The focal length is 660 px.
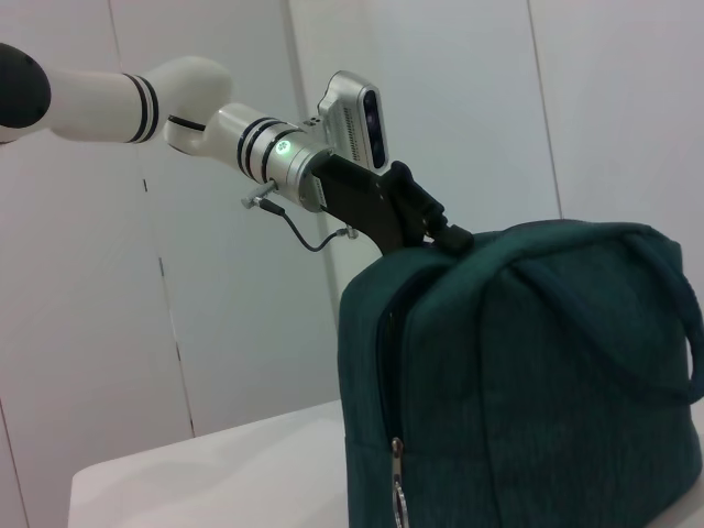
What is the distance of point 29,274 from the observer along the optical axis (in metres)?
1.34

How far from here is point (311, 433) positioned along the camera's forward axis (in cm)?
72.8

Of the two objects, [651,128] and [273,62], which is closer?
[651,128]

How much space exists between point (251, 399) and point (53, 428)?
39.4 cm

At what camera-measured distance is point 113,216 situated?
1.38 metres

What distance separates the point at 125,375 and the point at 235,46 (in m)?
0.73

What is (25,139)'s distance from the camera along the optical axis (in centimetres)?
134.6

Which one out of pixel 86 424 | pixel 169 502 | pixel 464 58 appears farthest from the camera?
pixel 86 424

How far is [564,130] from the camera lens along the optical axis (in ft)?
2.37

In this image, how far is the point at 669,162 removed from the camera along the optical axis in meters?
0.62

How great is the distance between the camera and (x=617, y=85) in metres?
0.65

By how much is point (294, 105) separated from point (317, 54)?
191mm

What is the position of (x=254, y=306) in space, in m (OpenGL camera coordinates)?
(-0.228, -0.087, -1.445)

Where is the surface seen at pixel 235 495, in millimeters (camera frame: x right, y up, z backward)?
(-109, -203, -593)

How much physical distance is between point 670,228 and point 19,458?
127.2cm

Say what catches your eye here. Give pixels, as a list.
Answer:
- bag (528,375)

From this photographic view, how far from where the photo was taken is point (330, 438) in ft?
2.31

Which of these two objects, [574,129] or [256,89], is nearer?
[574,129]
